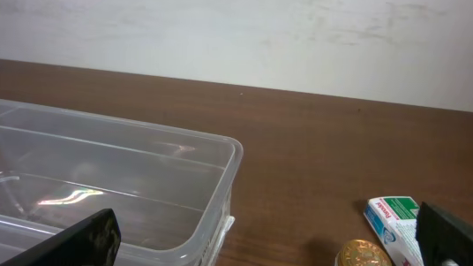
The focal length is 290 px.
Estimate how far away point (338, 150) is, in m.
0.446
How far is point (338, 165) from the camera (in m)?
0.411
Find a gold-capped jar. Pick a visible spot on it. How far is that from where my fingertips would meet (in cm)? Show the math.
Where the fingertips would meet: at (255, 224), depth ~ 9.5 cm
Gold-capped jar: at (363, 262), depth ~ 22.0 cm
Forward = object depth - fingertip depth = 22.0 - 9.5 = 12.5 cm
Right of the fingertips ~ 8.3 cm
Down from the fingertips ~ 7.6 cm
Distance = sqrt(forward**2 + right**2 + down**2) = sqrt(12.5**2 + 8.3**2 + 7.6**2) = 16.8 cm
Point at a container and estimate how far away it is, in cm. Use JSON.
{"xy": [69, 163], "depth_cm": 33.2}
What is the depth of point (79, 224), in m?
0.076
